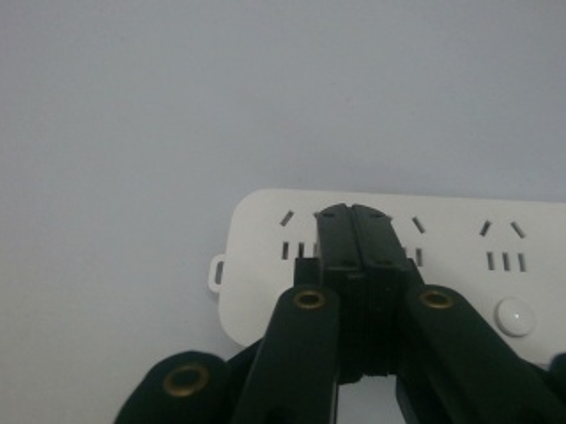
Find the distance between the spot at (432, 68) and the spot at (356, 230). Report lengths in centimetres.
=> 18.4 cm
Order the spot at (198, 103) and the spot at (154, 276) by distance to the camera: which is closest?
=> the spot at (154, 276)
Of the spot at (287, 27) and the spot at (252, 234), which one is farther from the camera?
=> the spot at (287, 27)
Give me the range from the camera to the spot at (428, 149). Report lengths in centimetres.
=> 21.0 cm
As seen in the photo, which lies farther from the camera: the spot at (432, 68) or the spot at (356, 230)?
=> the spot at (432, 68)
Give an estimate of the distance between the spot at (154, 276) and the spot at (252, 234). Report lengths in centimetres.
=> 6.0 cm
